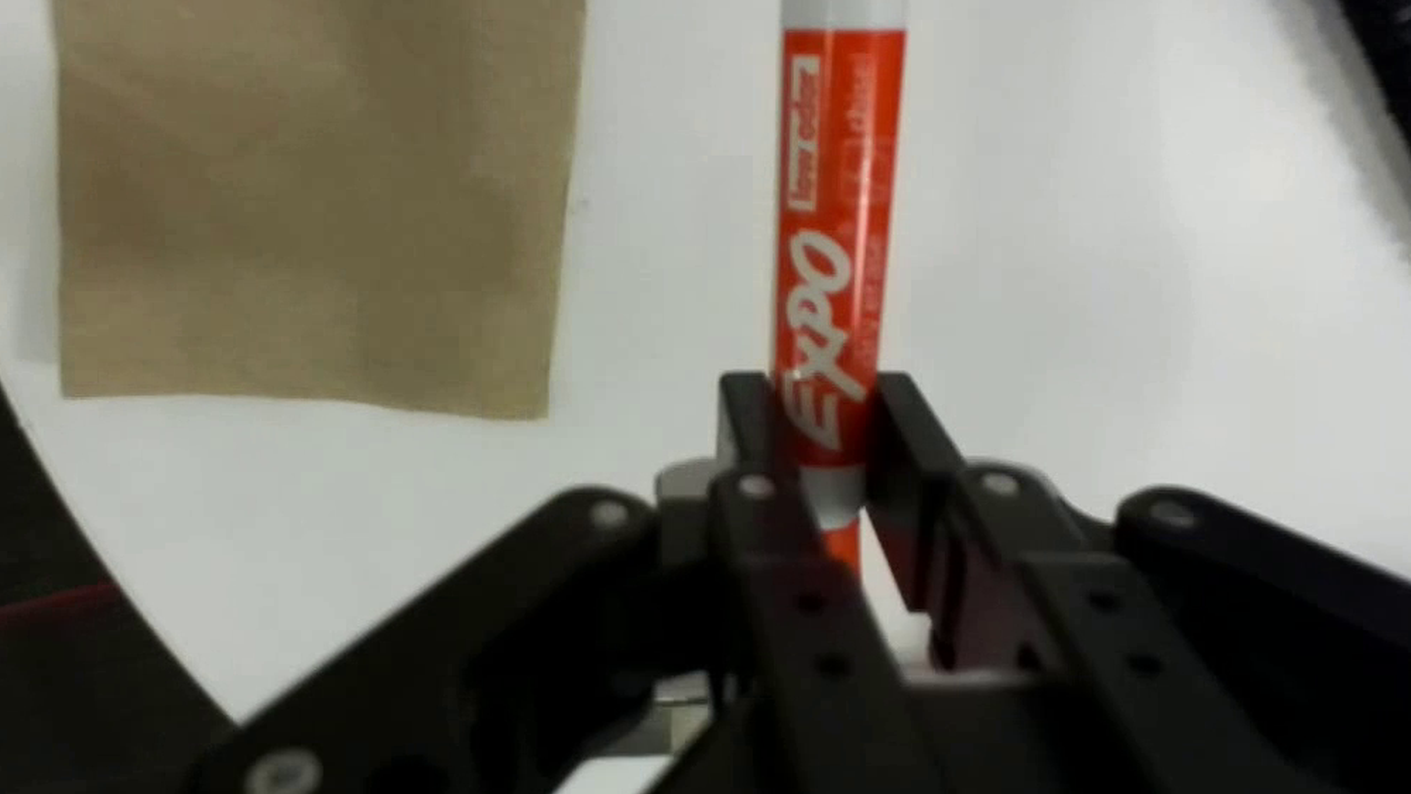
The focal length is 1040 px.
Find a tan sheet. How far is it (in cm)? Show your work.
Location: (321, 127)
Endpoints: (57, 118), (575, 118)
Size in pixels = 575 - 57 = 518 px
True size ≈ 10.8 cm
Depth = focal length * true size / size in pixels = 1040 * 10.8 / 518 = 21.7 cm
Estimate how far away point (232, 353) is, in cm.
23.4
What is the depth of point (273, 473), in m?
0.247
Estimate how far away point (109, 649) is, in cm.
108.5
